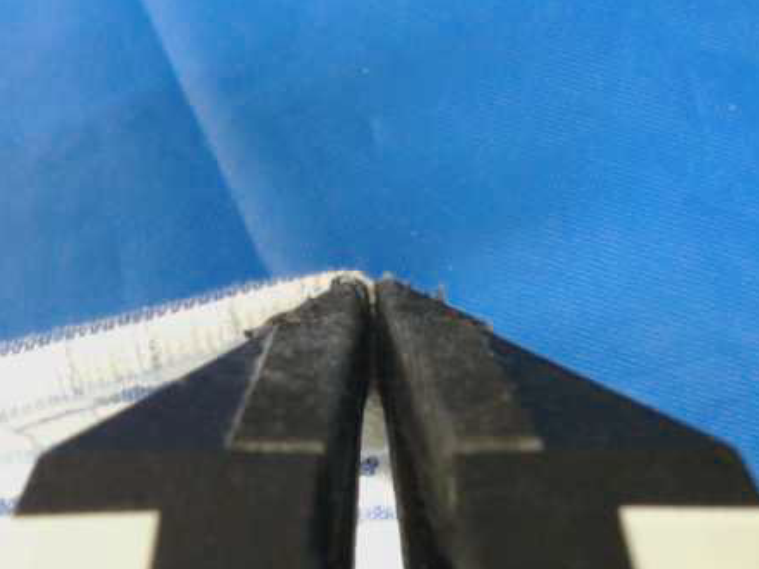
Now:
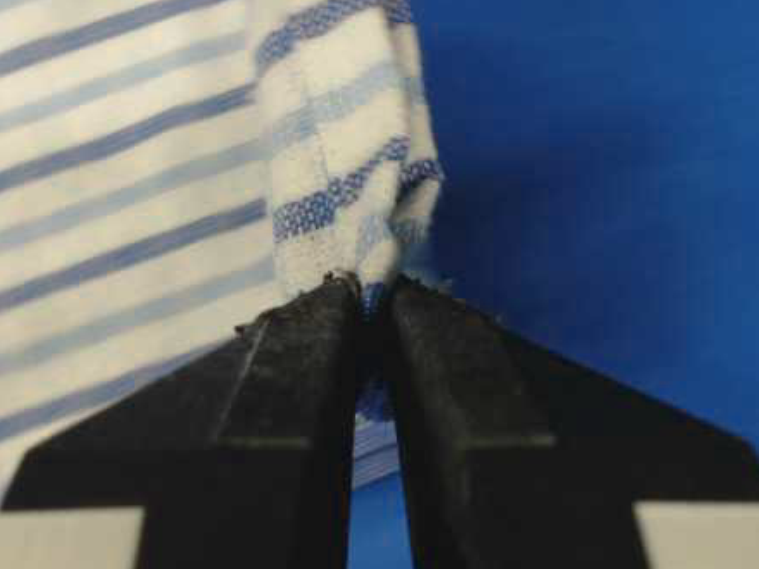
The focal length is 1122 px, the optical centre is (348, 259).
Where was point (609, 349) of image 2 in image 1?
hidden
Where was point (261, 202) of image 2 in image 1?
hidden
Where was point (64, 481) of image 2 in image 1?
on the gripper
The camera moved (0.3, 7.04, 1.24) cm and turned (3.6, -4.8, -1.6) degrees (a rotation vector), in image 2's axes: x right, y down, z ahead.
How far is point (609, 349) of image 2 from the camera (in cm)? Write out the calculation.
In image 1: hidden, so can't triangulate
Depth by eye: about 24.0 cm
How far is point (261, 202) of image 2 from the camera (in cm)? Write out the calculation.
In image 1: hidden, so can't triangulate
Depth by eye: about 24.6 cm
